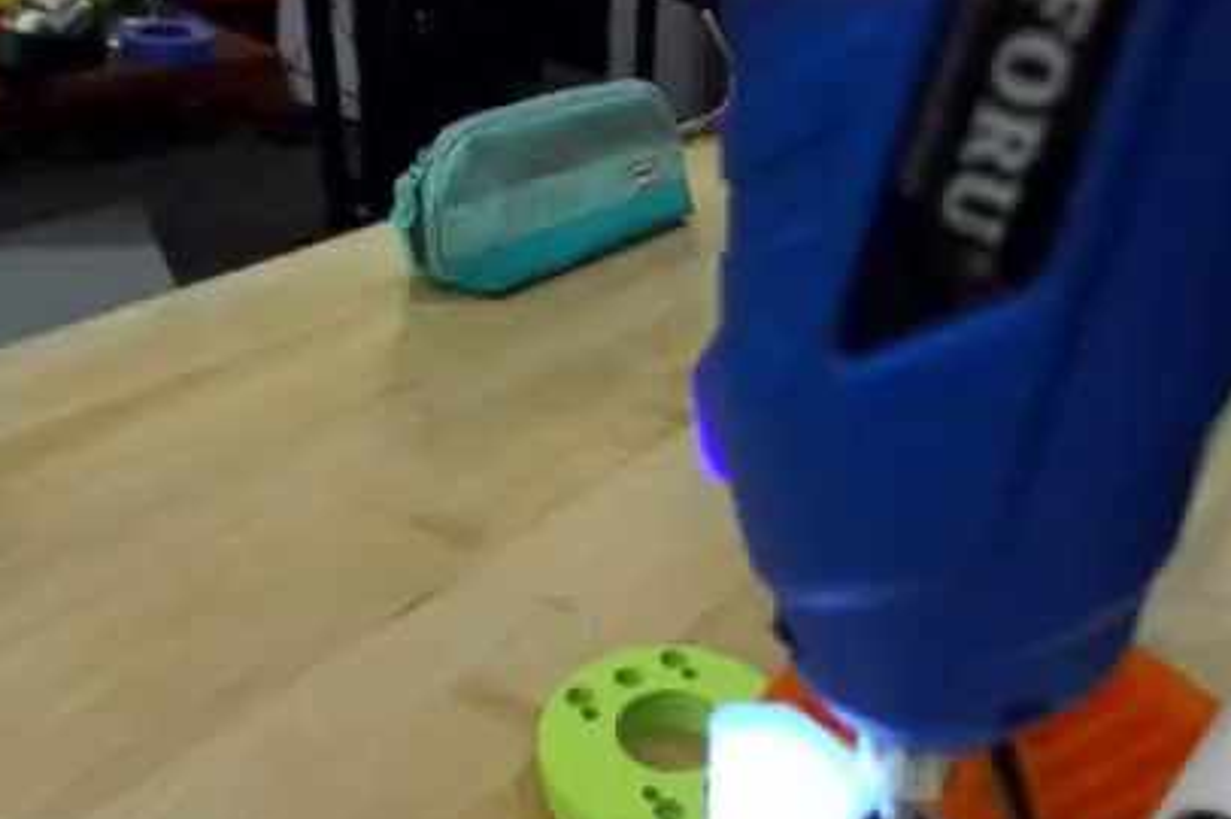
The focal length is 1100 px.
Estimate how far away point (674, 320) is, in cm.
62.7
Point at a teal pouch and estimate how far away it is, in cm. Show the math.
Pixel: (541, 183)
Opposite edges: (508, 107), (570, 265)
Apparent size = √((570 − 508)² + (265 − 107)²) = 170 px
Actual size ≈ 9.4 cm
Depth = focal length × actual size / apparent size = 1100 × 9.4 / 170 = 60.8 cm
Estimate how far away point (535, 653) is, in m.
0.41
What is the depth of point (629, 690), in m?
0.37
